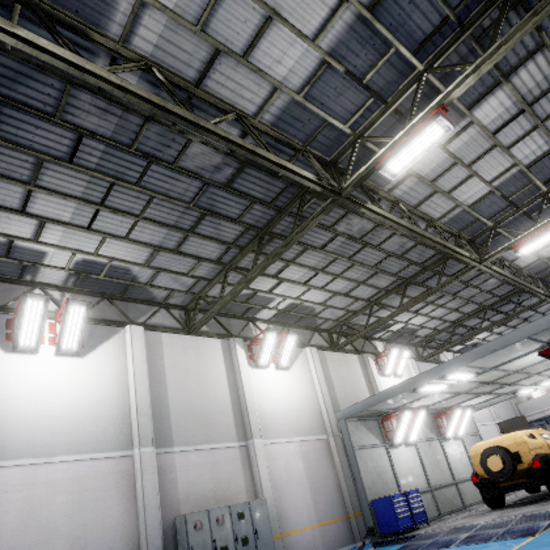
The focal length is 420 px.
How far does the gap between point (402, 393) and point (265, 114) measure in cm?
924

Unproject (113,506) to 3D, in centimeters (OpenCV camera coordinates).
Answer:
(-414, 596, 1029)

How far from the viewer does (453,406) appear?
1738 centimetres

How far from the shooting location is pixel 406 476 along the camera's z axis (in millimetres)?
14827

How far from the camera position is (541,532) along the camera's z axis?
7.79 meters

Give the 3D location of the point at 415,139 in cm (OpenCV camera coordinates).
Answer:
(287, -267, 875)

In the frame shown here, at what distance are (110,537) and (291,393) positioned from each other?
8.15m

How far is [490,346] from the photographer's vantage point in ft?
36.4

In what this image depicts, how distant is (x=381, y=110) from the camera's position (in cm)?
988

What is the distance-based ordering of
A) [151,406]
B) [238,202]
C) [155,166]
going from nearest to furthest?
[155,166] < [238,202] < [151,406]

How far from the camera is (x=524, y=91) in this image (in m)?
10.3

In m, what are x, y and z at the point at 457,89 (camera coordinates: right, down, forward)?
(3.54, -3.49, 8.42)

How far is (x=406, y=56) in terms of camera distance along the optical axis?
29.3 ft

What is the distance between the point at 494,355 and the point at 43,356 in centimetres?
1250

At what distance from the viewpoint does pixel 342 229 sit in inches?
530

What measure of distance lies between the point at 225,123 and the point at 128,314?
7.31 m

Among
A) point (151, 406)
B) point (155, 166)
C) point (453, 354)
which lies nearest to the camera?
point (155, 166)

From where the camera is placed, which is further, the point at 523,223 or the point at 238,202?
the point at 523,223

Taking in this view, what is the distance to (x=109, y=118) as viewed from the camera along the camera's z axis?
29.0 feet

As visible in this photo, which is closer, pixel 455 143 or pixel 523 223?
pixel 455 143

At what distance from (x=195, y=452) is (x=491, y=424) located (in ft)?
70.4

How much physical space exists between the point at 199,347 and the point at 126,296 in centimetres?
297

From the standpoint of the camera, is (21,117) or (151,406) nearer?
(21,117)
